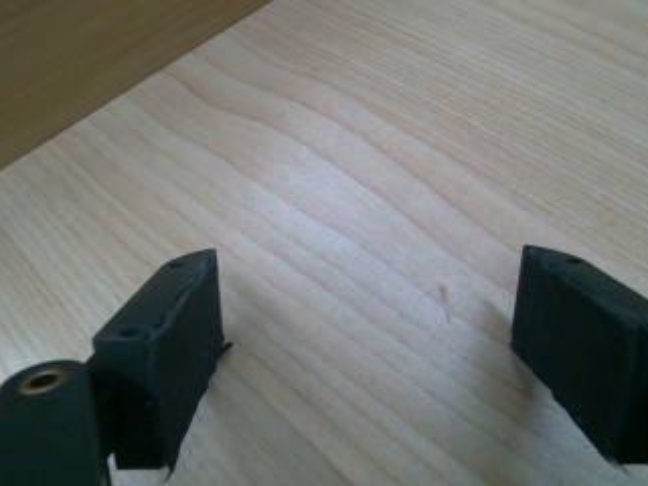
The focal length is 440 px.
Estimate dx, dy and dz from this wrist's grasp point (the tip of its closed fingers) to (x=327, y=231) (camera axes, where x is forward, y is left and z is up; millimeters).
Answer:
(6, 9, 9)

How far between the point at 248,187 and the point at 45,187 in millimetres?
59

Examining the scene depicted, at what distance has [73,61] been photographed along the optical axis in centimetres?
12.7

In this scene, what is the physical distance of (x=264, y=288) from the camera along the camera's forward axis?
11.0cm

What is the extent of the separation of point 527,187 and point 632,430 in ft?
0.26

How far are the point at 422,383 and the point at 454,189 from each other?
0.183ft

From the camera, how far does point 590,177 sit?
0.413ft

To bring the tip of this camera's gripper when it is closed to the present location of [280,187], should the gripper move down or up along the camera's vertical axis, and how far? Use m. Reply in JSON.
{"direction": "up", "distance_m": 0.022}

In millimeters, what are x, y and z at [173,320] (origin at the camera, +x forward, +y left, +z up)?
(66, 22, -12)

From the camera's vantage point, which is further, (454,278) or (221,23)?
(221,23)

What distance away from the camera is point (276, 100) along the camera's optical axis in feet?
0.47

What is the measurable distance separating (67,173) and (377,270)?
9.4 centimetres

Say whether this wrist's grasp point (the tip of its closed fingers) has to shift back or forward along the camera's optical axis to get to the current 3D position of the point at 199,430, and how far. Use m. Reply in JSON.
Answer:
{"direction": "back", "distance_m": 0.018}

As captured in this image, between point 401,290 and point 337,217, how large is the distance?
2.7 cm

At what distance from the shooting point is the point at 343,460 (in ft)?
0.30

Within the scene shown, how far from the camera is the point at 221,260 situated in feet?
0.38

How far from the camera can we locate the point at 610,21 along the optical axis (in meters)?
0.16

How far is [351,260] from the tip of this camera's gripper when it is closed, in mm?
4

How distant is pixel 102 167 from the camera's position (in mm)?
130

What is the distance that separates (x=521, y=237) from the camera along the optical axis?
11.6 centimetres

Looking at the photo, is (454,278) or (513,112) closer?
(454,278)

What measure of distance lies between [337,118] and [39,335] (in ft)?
0.33

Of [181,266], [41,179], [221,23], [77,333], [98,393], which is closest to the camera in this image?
[98,393]

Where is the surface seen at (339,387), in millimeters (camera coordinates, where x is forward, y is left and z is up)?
(98, -3, -32)

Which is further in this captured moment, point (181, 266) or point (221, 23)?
point (221, 23)

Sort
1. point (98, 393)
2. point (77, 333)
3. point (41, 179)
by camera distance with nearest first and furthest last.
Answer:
point (98, 393) < point (77, 333) < point (41, 179)

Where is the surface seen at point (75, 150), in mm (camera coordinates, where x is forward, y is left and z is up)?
(133, 75, 28)
